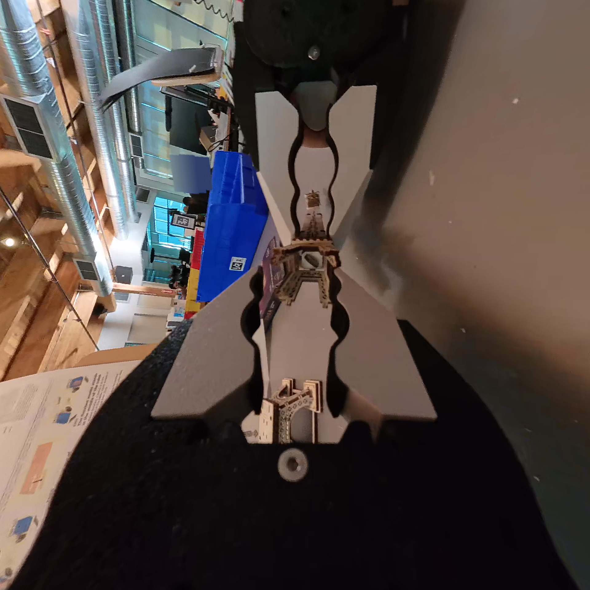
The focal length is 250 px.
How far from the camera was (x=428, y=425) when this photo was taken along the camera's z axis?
6.1cm

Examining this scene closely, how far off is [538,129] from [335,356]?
0.115 m

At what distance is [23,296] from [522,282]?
18.060 feet

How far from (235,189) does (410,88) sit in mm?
512

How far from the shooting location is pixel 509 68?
105mm

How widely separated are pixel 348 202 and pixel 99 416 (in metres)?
0.149

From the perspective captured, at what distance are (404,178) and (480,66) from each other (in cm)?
5.5

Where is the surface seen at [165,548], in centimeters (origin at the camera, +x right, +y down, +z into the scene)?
(-2.1, 4.1, 4.0)

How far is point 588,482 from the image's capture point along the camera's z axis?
0.237 feet

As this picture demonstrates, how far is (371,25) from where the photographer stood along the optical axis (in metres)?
0.122

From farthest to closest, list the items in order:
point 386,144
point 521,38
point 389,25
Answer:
point 386,144, point 389,25, point 521,38

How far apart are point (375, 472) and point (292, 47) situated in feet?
0.600

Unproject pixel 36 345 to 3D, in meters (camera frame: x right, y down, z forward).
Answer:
(-4.661, 0.904, 4.456)

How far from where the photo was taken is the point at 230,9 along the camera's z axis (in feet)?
11.398

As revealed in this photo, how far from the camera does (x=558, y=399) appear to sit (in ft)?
0.262

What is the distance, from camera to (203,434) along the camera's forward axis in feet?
0.206

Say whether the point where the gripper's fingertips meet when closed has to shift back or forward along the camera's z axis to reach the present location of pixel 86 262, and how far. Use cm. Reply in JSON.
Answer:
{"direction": "forward", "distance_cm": 454.7}

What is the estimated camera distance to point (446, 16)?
13.9 centimetres

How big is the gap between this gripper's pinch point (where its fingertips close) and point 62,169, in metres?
4.837

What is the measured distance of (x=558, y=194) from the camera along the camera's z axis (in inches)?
3.38

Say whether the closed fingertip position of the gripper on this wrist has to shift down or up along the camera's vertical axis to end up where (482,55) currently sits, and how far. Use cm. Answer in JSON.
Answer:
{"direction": "up", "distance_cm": 9.8}

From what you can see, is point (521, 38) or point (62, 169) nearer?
point (521, 38)

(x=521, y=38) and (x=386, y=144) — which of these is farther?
(x=386, y=144)

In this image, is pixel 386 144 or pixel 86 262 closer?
pixel 386 144

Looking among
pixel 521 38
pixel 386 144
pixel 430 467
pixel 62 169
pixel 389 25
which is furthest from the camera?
pixel 62 169

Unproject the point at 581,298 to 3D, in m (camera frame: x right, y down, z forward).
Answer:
(0.090, 0.001, 0.078)

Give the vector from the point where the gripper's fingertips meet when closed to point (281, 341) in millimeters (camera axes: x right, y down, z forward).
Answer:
(-18, 74, 167)
